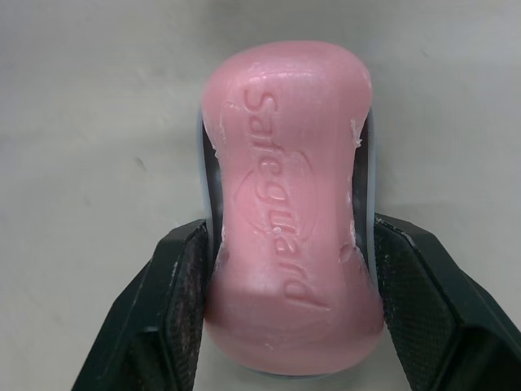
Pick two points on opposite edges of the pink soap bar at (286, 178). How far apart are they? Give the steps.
Actual size ≈ 8.3 cm
Opposite edges: (280, 43), (297, 375)
Size in pixels = sqrt((297 - 280)^2 + (375 - 43)^2) = 332 px
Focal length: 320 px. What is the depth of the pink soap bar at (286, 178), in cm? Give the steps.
Depth = focal length * actual size / size in pixels = 320 * 8.3 / 332 = 8.0 cm
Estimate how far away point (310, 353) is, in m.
0.076
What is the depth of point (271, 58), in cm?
7.9
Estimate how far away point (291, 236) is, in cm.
7.8
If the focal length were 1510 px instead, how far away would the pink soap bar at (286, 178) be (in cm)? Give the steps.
Depth = focal length * actual size / size in pixels = 1510 * 8.3 / 332 = 37.8 cm
